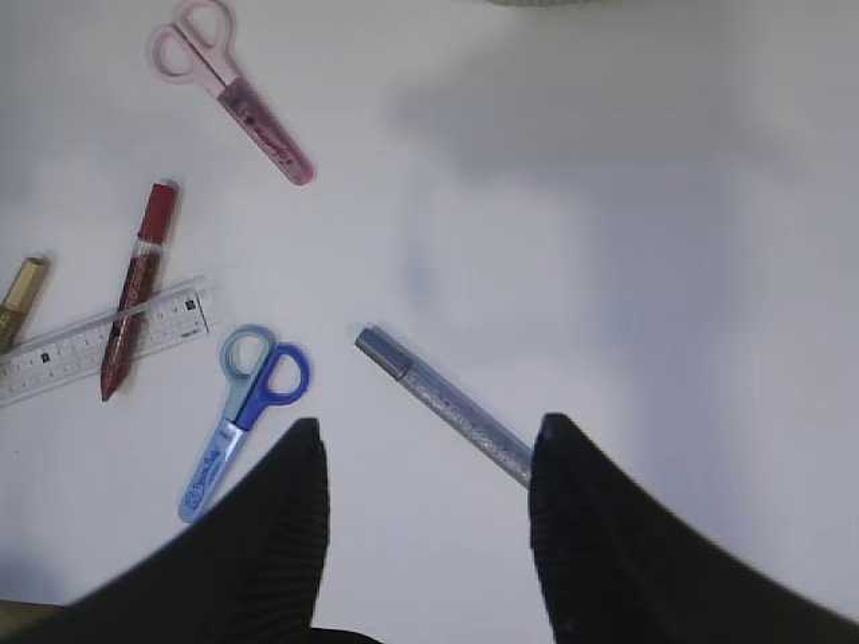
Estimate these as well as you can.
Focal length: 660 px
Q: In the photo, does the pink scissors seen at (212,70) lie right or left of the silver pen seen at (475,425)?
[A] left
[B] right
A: [A] left
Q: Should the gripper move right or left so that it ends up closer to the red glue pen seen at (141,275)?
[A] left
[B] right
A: [A] left
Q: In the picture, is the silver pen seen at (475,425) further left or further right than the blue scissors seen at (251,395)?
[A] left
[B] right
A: [B] right
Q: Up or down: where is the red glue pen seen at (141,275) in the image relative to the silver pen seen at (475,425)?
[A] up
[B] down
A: [A] up
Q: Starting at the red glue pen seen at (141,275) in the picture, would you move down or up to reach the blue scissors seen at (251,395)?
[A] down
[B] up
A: [A] down
